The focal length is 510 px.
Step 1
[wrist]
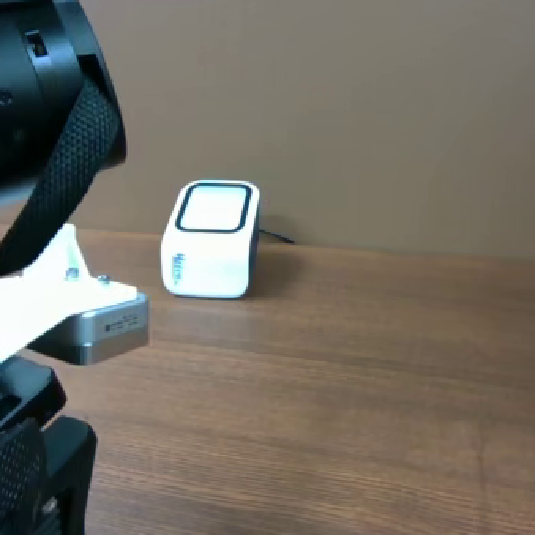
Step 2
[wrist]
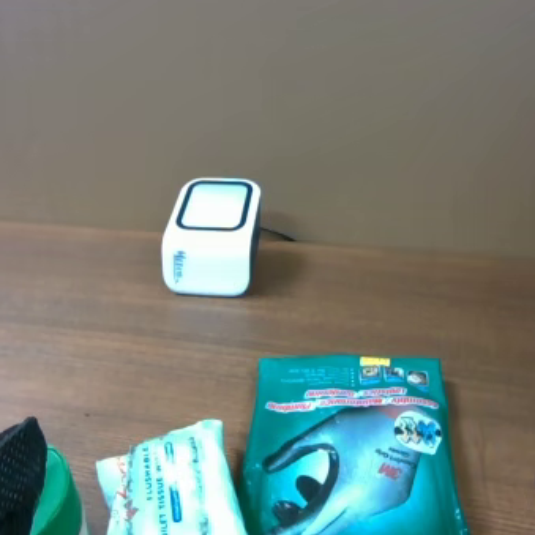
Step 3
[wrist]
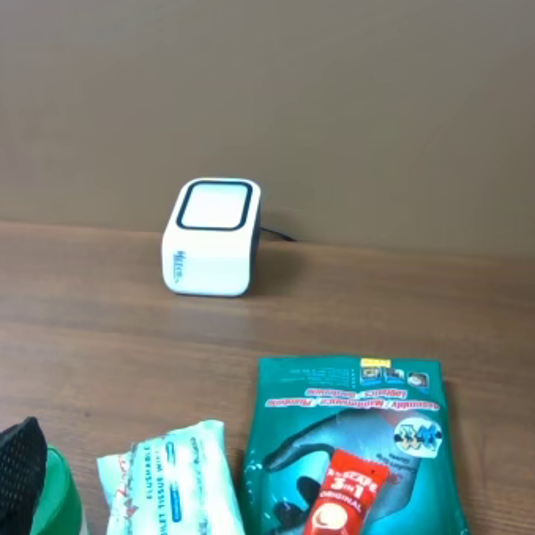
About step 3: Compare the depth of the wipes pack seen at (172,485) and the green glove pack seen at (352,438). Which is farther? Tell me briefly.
The green glove pack.
